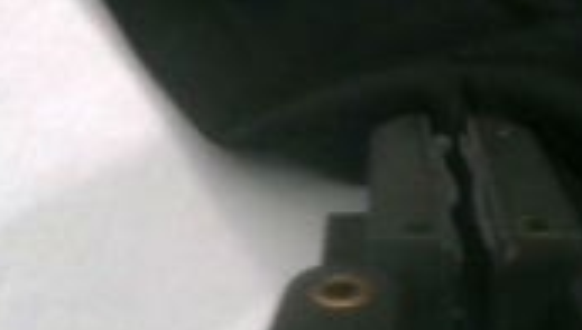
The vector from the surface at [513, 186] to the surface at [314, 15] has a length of 7.3 centimeters.
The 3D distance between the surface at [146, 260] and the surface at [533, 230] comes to 7.1 centimeters.
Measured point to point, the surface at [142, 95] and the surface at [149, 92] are 0.2 centimeters apart.
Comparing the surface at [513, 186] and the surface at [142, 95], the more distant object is the surface at [142, 95].
